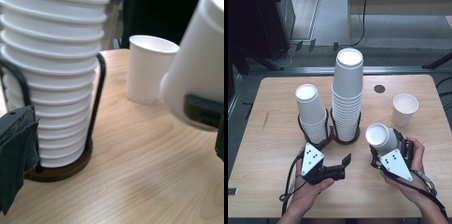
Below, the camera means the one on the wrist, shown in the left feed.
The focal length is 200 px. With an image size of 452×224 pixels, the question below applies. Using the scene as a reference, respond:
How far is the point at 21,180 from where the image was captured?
3.21 inches

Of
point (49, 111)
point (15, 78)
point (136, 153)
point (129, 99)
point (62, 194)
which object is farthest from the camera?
point (129, 99)

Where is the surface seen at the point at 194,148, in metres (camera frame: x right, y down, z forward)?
(0.125, 0.054, 0.310)

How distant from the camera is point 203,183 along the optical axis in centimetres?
25.5

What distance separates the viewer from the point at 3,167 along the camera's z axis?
6.8 centimetres

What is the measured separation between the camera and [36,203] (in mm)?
200

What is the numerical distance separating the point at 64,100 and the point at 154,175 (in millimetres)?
150

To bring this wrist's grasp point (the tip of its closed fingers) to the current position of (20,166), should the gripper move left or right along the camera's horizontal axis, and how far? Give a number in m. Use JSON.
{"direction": "left", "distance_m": 0.043}

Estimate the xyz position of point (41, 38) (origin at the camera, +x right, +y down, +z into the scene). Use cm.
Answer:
(-5.1, -5.3, 14.5)

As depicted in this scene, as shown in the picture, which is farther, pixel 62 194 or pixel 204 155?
pixel 204 155

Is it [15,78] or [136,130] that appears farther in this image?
[136,130]

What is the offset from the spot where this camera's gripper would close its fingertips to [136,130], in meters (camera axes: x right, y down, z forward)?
(0.033, 0.021, 0.210)

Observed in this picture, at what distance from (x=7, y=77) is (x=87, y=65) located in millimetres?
70

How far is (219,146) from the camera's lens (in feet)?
0.321

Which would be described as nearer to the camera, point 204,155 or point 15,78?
point 15,78

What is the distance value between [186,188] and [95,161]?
11.5 cm

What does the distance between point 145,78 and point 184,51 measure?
0.190 meters

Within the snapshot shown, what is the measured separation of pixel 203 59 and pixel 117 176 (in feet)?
0.526

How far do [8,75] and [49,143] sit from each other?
76 mm

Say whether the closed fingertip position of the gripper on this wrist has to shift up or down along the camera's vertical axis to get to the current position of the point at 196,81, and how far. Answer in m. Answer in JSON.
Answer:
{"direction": "up", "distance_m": 0.032}

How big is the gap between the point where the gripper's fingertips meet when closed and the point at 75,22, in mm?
85

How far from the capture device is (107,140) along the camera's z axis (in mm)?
294

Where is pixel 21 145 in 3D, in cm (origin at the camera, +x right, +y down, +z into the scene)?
(-3.6, 1.4, 8.0)

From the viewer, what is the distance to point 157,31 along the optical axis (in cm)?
140.6

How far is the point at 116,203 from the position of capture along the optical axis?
0.214 meters

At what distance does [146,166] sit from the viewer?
0.264m

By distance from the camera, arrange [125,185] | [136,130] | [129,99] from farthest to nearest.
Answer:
[129,99]
[136,130]
[125,185]
